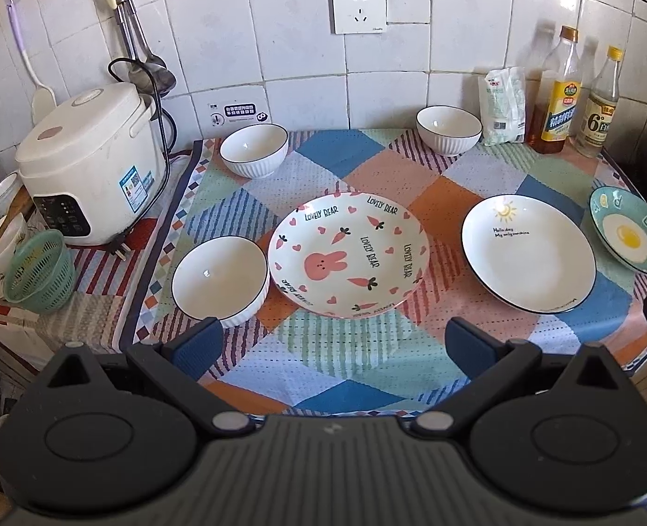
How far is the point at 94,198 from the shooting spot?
0.440 metres

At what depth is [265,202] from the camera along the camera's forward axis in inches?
21.59

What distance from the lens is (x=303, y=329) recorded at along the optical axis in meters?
0.404

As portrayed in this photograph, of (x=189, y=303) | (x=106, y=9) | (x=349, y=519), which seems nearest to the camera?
(x=349, y=519)

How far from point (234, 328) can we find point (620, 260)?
21.94 inches

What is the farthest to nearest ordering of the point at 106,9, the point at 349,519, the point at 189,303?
1. the point at 106,9
2. the point at 189,303
3. the point at 349,519

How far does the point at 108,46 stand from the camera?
0.484 m

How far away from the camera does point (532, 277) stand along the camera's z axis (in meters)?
0.406

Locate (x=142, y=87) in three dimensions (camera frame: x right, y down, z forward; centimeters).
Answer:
(-32.5, -30.6, 50.3)

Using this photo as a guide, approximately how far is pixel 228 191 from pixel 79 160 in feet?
0.861

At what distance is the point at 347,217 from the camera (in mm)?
493

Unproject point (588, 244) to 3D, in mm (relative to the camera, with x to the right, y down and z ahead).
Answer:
(373, -19, 388)

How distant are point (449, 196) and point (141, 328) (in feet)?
1.619

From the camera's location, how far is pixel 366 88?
58.3 cm

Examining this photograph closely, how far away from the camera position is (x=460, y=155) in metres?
0.583

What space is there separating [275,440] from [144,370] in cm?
4.3

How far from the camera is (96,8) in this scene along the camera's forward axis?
0.415m

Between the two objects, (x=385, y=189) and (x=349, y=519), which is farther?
(x=385, y=189)

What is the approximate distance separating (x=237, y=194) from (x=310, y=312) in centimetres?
26.4

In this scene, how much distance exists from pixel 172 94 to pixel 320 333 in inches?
21.36

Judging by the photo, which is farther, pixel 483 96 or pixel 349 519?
pixel 483 96

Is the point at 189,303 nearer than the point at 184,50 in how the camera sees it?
Yes

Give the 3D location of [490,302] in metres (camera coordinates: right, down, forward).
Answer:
(0.205, 0.051, 0.396)
